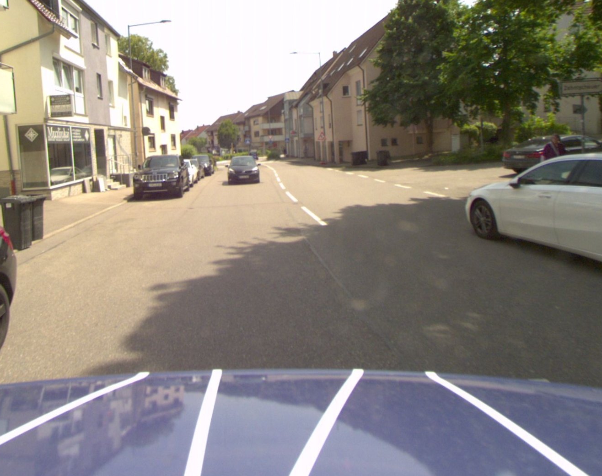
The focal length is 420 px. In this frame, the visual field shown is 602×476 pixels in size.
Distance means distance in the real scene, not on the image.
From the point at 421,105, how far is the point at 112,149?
75.8 ft

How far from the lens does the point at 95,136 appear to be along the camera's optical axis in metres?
18.7

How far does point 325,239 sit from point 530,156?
43.7 ft

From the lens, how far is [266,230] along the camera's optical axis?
9241mm

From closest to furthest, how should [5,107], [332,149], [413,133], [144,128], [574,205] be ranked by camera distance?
[574,205], [5,107], [144,128], [413,133], [332,149]

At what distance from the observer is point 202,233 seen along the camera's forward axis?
9.01 metres

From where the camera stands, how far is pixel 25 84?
39.7 ft

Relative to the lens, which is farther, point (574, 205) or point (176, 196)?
point (176, 196)

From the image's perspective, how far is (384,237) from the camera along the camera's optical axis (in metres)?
8.50

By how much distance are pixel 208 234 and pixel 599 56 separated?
2487 centimetres

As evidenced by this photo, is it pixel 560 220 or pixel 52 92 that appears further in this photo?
pixel 52 92

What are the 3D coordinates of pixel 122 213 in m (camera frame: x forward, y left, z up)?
(12.36, 5.62, 0.67)

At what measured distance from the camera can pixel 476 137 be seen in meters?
35.5

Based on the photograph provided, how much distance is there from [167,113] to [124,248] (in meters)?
29.8

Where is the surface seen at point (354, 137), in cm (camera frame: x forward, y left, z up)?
(4133, -493, 985)

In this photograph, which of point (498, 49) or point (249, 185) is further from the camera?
point (498, 49)

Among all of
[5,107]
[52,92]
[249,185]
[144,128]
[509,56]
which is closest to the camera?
[5,107]

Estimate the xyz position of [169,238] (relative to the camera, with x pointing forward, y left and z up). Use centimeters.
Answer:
(846, 275, -5)

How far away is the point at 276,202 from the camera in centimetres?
1409

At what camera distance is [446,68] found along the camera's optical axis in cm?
2670

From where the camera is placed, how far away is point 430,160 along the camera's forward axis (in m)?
31.4

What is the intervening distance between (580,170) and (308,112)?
53.7m

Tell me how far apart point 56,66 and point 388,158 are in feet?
74.4
